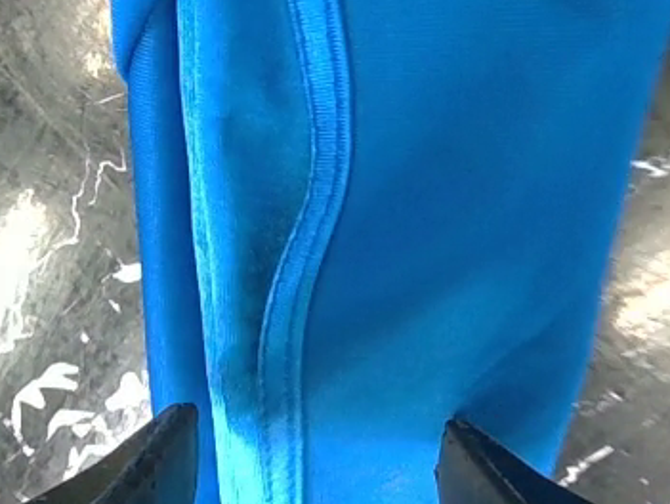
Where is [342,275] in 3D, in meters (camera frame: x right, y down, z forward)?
(0.001, 0.004, 0.132)

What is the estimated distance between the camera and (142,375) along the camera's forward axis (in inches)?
6.91

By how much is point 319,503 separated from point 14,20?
0.362 feet

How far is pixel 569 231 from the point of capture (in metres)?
0.13

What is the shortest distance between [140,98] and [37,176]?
0.04 metres

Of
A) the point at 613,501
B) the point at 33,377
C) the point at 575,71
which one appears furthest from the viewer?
the point at 33,377

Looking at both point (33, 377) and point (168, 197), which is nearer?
point (168, 197)

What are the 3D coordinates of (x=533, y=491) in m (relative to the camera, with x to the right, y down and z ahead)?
(0.027, 0.033, 0.099)

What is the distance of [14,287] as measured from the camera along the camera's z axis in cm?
17.1

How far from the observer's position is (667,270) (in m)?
0.14

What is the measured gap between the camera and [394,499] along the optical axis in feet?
0.50

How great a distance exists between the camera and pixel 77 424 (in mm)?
189

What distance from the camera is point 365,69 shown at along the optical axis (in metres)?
0.12

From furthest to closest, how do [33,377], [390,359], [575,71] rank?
1. [33,377]
2. [390,359]
3. [575,71]

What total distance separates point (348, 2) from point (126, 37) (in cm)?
3.5

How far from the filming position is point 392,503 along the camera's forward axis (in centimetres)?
15.3

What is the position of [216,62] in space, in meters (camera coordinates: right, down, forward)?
(-0.019, -0.029, 0.120)

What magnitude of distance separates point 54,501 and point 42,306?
8.6cm

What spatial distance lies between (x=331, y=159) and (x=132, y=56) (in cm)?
3.6

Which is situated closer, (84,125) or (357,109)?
(357,109)

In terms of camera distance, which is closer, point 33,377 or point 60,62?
point 60,62

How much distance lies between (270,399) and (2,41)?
0.08 meters

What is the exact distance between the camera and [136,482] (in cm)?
10.4
